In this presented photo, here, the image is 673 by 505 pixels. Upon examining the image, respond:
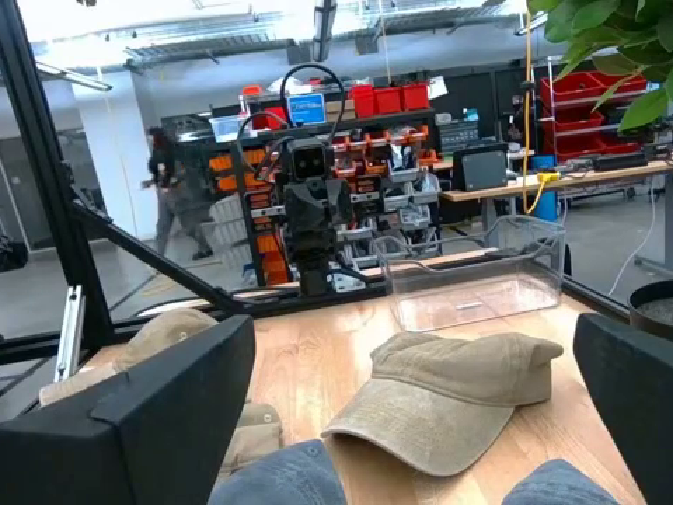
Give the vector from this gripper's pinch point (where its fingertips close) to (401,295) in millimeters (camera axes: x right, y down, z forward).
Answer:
(76, 42, 544)

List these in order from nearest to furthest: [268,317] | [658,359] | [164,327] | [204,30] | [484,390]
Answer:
[658,359], [484,390], [164,327], [268,317], [204,30]

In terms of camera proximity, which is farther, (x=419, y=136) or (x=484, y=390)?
(x=419, y=136)

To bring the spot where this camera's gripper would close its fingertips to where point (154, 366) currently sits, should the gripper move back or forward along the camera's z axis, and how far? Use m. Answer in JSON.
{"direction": "back", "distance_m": 0.029}

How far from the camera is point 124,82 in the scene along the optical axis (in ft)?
14.472

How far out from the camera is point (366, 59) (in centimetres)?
451.8

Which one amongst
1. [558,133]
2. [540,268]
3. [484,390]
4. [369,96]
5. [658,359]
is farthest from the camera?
[558,133]

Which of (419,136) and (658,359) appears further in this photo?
(419,136)

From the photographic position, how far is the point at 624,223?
3.518 m

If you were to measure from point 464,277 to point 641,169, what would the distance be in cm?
213.7

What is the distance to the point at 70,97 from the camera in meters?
4.330

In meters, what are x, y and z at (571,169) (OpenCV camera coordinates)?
(1.259, -0.447, 2.349)

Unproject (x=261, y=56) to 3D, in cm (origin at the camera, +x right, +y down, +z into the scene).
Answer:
(-73.3, -193.6, 457.7)

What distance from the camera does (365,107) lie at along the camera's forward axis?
2.203 m

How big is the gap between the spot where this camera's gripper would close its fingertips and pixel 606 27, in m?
0.283

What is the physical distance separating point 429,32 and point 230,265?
319.6 centimetres

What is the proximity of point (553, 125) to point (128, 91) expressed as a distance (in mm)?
3834

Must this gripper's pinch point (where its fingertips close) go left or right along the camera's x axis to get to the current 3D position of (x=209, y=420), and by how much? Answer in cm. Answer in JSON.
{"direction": "left", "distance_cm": 4.2}

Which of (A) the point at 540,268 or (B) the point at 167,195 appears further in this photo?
(B) the point at 167,195

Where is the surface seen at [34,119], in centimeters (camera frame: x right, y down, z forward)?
(-42.3, -18.6, 66.9)

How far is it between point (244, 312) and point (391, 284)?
0.868ft

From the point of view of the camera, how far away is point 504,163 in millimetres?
2269

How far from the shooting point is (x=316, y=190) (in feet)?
1.988

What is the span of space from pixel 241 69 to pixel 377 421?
15.536ft

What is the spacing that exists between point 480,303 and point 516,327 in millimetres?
72

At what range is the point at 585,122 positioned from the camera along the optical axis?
3.622 m

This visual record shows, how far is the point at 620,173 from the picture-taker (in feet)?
7.248
